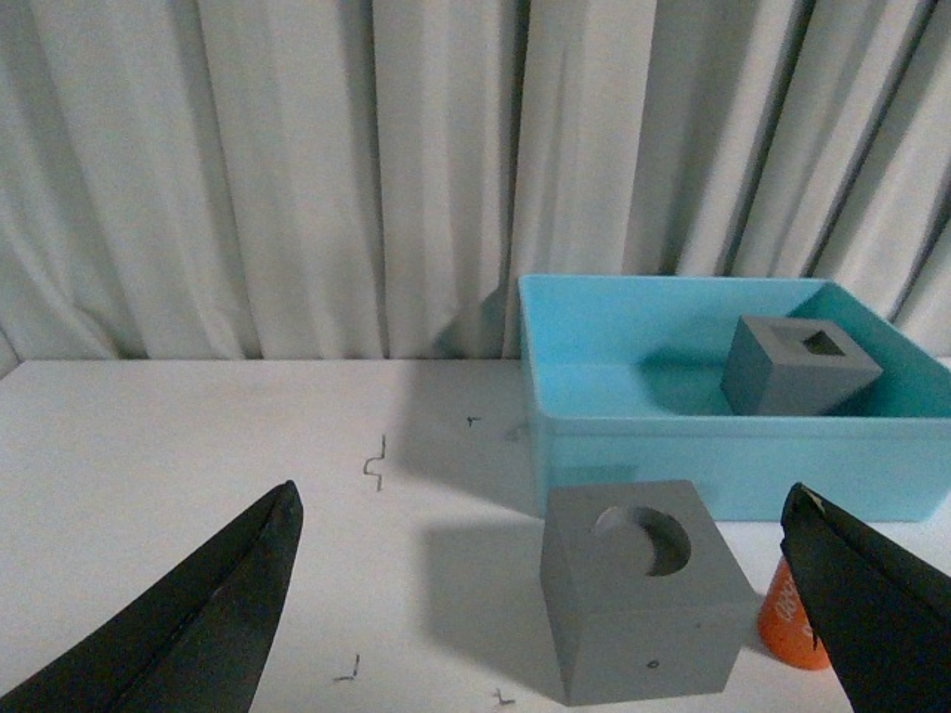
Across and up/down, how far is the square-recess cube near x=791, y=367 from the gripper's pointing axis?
right: 0.242 m, down: 0.166 m
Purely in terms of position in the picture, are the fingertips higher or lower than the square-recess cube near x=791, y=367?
lower
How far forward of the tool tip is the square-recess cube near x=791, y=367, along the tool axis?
0.326 m
